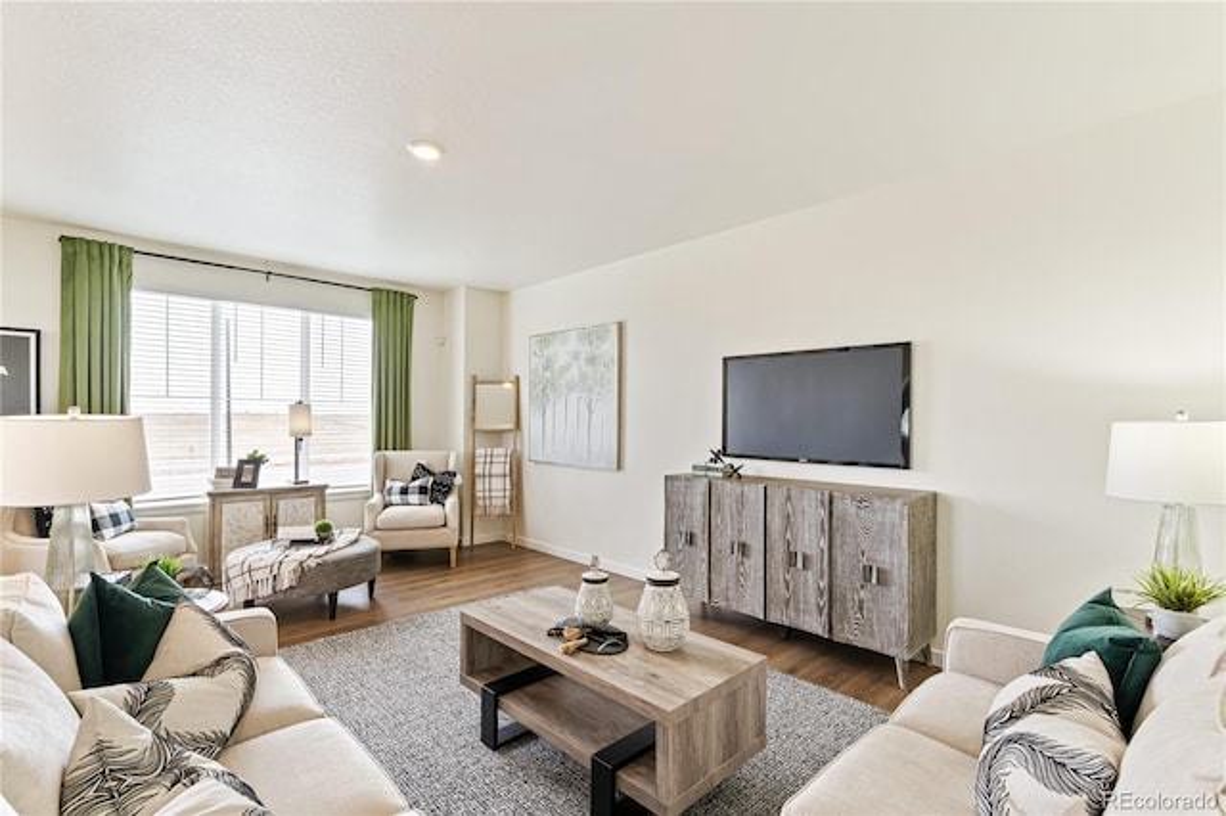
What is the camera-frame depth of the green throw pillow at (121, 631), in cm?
159.6
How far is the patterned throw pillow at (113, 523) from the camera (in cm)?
375.0
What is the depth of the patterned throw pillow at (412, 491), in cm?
512.5
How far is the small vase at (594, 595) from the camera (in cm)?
224.6
